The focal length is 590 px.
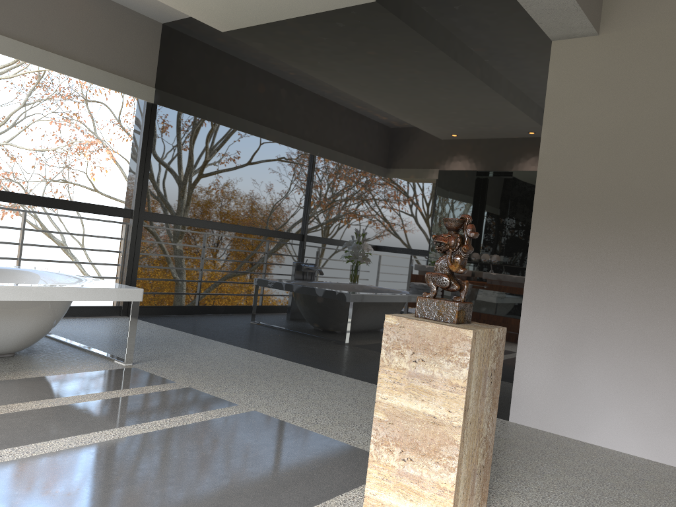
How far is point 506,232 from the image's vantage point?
3.63 m

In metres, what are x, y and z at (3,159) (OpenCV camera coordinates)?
(-3.67, -0.97, 6.42)

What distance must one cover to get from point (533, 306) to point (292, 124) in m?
2.42

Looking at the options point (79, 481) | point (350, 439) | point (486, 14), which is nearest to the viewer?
point (79, 481)

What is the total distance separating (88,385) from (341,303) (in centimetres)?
182

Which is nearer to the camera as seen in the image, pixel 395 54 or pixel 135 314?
pixel 135 314

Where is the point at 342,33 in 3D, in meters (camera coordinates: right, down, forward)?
(0.04, -1.66, 4.53)

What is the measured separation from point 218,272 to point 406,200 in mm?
1960

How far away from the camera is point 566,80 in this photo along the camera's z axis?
3478mm

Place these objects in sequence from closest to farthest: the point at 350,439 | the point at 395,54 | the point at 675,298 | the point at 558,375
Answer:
the point at 350,439, the point at 675,298, the point at 558,375, the point at 395,54

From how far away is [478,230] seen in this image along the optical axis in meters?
3.74

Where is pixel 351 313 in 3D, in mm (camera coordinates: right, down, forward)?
(99, 484, 4281)

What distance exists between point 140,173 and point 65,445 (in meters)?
4.01

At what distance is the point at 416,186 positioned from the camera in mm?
4036

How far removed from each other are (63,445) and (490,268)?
8.31 feet

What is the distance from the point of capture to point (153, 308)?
5687 mm

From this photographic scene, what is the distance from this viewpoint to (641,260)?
3.16 meters

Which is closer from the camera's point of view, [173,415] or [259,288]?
[173,415]

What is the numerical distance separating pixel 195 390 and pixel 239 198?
6.90 feet

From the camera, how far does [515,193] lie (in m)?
3.61

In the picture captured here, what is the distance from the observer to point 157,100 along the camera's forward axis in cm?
591

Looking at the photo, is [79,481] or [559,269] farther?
[559,269]

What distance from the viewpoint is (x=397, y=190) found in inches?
162
